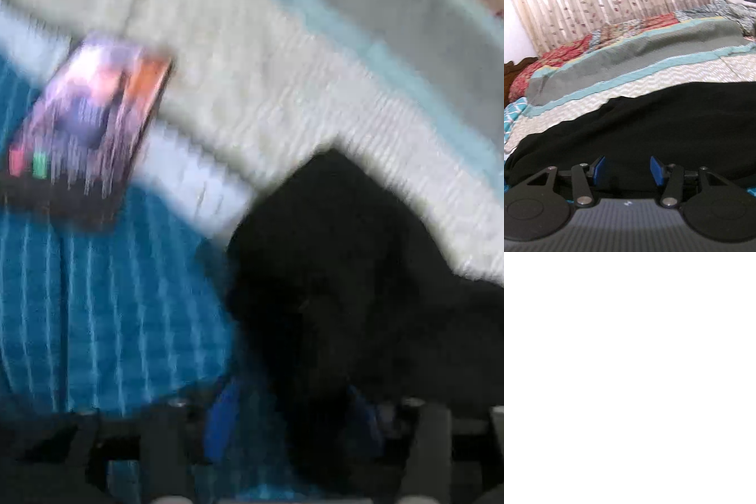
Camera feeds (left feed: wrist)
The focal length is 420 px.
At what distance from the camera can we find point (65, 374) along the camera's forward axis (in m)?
0.172

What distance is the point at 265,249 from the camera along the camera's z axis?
21.1 centimetres

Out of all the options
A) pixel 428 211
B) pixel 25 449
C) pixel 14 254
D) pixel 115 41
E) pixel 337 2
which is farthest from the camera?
pixel 337 2

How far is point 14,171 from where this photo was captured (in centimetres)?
20.2

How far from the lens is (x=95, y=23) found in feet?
0.949

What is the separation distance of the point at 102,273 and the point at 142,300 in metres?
0.025

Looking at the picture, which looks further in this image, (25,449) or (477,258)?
(477,258)

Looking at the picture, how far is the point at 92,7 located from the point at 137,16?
4.2 centimetres

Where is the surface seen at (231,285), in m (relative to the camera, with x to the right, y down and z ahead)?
(-0.011, 0.018, 0.221)

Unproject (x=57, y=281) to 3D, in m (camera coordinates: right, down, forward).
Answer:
(-0.096, 0.013, 0.191)

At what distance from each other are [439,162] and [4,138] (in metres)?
0.399

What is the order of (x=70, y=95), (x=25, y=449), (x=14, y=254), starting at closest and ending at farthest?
(x=25, y=449), (x=14, y=254), (x=70, y=95)

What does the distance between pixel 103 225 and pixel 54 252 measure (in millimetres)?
29

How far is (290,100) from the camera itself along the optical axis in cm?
33.3

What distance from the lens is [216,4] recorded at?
1.234 feet

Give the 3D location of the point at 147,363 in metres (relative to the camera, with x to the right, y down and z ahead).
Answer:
(-0.049, 0.051, 0.185)

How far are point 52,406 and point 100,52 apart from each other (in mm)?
239

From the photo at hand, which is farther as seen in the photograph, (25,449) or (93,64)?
(93,64)

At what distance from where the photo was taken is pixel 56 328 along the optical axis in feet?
0.592

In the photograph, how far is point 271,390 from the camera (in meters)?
0.201

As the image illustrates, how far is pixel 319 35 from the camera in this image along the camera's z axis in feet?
1.393

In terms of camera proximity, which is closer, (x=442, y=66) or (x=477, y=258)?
(x=477, y=258)

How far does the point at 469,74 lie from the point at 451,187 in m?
0.299
